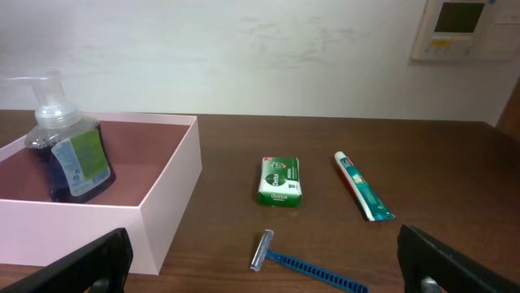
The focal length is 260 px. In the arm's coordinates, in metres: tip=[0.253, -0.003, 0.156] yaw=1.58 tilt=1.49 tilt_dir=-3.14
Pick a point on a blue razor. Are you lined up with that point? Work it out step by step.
Blue razor: pixel (304, 268)
Spot straight below the gripper: below the picture
Gap right in the picture ≈ 0.052 m
Gap up in the picture ≈ 0.110 m
Picture right, in the arm's axes = (cos(yaw), sin(yaw)) = (cos(1.58), sin(1.58)) = (-0.009, 1.000)
Picture up, in the arm's axes = (-sin(yaw), cos(yaw)) = (-1.000, -0.009)
Move = gap right × picture right + gap up × picture up = 0.052 × (-0.009, 1.000) + 0.110 × (-1.000, -0.009) = (-0.110, 0.051) m
Target = tip + move = (0.253, -0.003) + (-0.110, 0.051) = (0.143, 0.048) m
Distance to move = √((-0.110)² + 0.051²) = 0.121 m
Lined up (within 0.02 m)? 0.121 ≥ 0.02, so no
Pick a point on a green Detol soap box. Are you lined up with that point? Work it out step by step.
Green Detol soap box: pixel (279, 188)
Spot straight below the gripper: below the picture
Gap right in the picture ≈ 0.031 m
Gap up in the picture ≈ 0.210 m
Picture right, in the arm's axes = (cos(yaw), sin(yaw)) = (cos(1.58), sin(1.58)) = (-0.009, 1.000)
Picture up, in the arm's axes = (-sin(yaw), cos(yaw)) = (-1.000, -0.009)
Move = gap right × picture right + gap up × picture up = 0.031 × (-0.009, 1.000) + 0.210 × (-1.000, -0.009) = (-0.210, 0.029) m
Target = tip + move = (0.253, -0.003) + (-0.210, 0.029) = (0.043, 0.026) m
Distance to move = √((-0.210)² + 0.029²) = 0.212 m
Lined up (within 0.02 m)? 0.212 ≥ 0.02, so no
